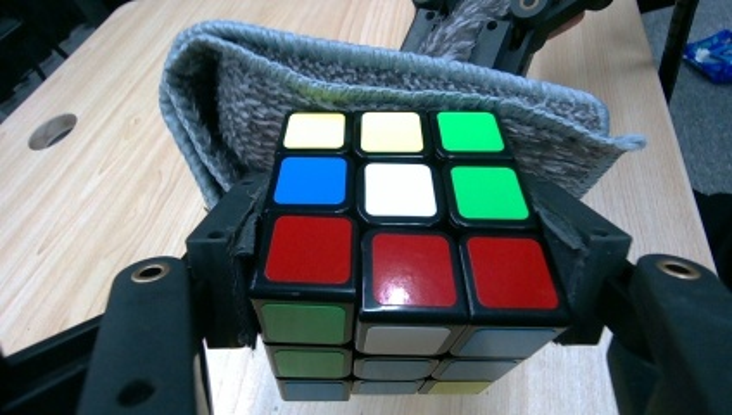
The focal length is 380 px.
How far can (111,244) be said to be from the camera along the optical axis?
0.868 ft

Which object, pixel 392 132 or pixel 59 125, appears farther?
pixel 59 125

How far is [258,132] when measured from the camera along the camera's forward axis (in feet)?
0.386

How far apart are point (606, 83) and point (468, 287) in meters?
0.260

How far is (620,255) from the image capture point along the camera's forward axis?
0.068m

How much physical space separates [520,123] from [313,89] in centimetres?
5.8

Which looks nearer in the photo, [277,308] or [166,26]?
[277,308]

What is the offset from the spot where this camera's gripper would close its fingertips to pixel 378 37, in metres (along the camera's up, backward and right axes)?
(0.158, -0.231, 0.002)

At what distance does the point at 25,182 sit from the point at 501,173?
0.413 m

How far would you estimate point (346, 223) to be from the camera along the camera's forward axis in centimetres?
7.2

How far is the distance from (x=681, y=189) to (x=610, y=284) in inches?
7.33

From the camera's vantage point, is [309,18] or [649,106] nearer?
[649,106]

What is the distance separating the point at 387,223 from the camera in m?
0.073

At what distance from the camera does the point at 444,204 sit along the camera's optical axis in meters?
0.077

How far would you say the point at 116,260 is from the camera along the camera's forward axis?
255 mm

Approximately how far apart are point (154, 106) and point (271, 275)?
1.181ft

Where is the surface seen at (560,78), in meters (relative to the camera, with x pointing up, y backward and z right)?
(0.092, -0.267, 0.139)

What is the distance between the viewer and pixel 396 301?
0.211ft

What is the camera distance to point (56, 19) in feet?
5.460

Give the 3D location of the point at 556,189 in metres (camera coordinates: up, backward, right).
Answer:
(0.004, -0.089, 0.045)

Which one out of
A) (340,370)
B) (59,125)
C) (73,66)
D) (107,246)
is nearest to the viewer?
(340,370)

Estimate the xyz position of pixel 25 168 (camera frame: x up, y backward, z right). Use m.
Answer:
(0.036, -0.341, -0.313)

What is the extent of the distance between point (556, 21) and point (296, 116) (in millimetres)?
85

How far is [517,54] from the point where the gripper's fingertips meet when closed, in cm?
6.2

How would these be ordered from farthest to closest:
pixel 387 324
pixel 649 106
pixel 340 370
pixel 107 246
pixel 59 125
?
pixel 59 125 > pixel 107 246 > pixel 649 106 > pixel 340 370 > pixel 387 324

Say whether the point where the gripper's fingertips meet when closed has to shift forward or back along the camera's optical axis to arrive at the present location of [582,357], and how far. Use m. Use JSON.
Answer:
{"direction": "forward", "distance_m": 0.055}

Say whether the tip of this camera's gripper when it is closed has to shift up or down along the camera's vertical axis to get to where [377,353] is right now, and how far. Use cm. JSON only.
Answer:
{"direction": "down", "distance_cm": 2.8}
